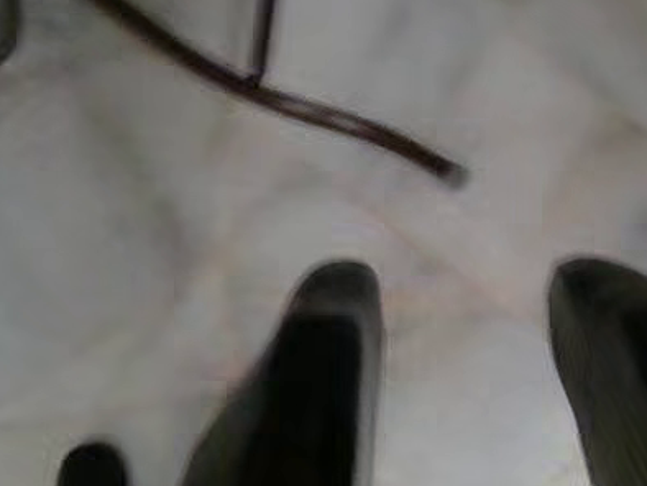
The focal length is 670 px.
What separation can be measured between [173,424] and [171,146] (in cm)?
32.5

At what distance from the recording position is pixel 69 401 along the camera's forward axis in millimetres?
710

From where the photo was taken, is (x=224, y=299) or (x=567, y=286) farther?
(x=224, y=299)

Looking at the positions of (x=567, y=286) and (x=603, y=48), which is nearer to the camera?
(x=567, y=286)

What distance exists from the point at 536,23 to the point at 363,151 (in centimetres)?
28.9

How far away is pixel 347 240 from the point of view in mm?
712

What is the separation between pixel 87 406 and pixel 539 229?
20.13 inches

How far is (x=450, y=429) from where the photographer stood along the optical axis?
0.636 meters

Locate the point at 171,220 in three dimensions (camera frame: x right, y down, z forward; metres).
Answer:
(-0.171, -0.026, 0.765)

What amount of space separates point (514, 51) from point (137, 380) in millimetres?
584

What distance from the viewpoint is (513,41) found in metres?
0.804

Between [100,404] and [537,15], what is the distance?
2.256 feet

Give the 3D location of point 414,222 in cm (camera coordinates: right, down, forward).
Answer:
(10.0, -2.3, 71.0)

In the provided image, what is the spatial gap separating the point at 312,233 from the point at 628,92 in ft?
1.413

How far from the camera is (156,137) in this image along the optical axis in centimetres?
81.7

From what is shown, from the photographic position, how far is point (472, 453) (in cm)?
62.6

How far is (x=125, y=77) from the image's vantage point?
855 millimetres

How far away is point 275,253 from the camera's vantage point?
2.363 feet

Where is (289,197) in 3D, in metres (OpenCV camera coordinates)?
(-0.037, -0.051, 0.741)

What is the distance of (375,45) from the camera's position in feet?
2.667

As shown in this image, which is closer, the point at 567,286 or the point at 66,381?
the point at 567,286
